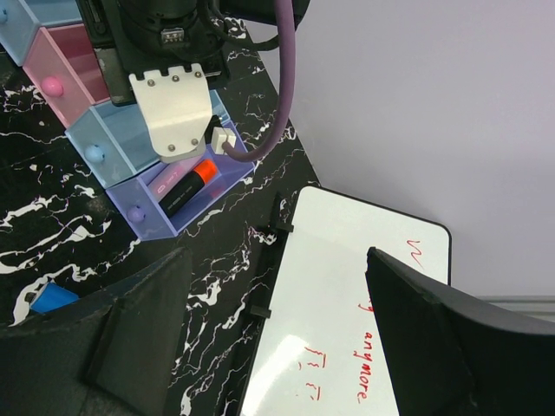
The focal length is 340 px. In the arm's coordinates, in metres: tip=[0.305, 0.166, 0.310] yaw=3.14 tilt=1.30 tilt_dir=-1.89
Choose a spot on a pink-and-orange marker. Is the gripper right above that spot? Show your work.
Pink-and-orange marker: pixel (167, 179)
Spot straight below the gripper: (62, 288)
Offset right in the image ≈ 0.091 m
Offset up in the image ≈ 0.138 m
Image right, in the arm's axes = (cos(yaw), sin(yaw)) = (cos(3.14), sin(3.14)) = (-1.000, 0.002)
Image up, in the arm's axes = (-sin(yaw), cos(yaw)) = (-0.002, -1.000)
Move = offset right × image right + offset up × image up = 0.091 × (-1.000, 0.002) + 0.138 × (-0.002, -1.000) = (-0.091, -0.138) m
New position = tip + move = (0.305, 0.166) + (-0.091, -0.138) = (0.214, 0.028) m
Distance to move = √((-0.091)² + (-0.138)²) = 0.165 m
Lined up (within 0.02 m)? 0.165 ≥ 0.02, so no
